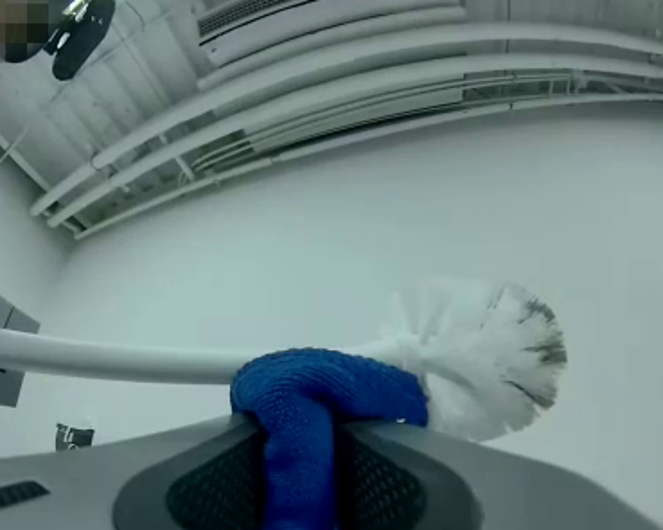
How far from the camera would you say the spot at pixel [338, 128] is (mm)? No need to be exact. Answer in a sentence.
Its depth is about 1477 mm.
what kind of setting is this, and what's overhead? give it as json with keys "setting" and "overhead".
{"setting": "indoor room with plain pale walls", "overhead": "ceiling with exposed pipes"}
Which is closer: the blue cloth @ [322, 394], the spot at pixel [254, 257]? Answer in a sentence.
That would be the blue cloth @ [322, 394].
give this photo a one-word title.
scrubbing
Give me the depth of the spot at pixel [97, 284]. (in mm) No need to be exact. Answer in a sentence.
It's 1390 mm away.
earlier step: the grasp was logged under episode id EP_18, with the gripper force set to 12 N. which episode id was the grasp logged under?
the grasp was logged under episode id EP_18.
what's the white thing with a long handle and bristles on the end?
a white brush
